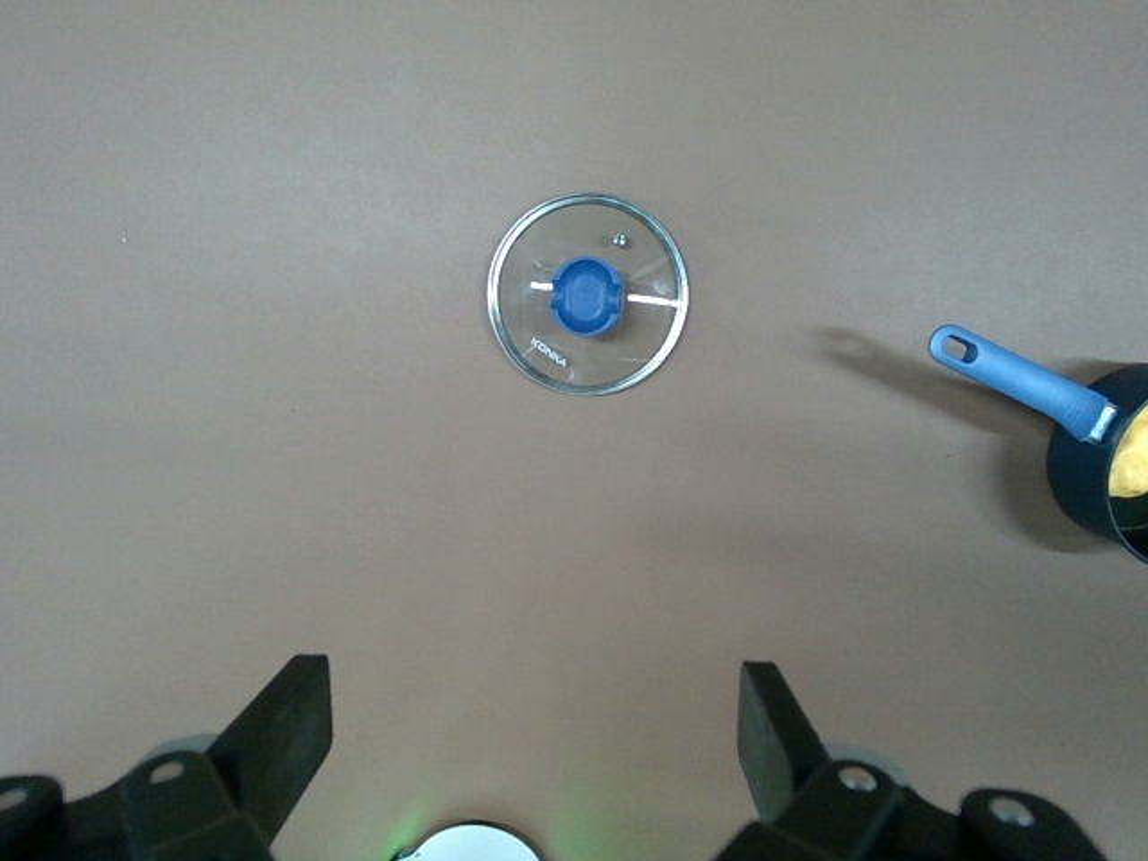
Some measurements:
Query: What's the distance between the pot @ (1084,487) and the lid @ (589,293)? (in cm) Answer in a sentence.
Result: It comes to 43.6 centimeters.
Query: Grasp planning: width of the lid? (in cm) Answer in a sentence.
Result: I'd put it at 17.2 centimeters.
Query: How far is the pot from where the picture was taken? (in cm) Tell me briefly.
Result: Estimated at 56.6 centimeters.
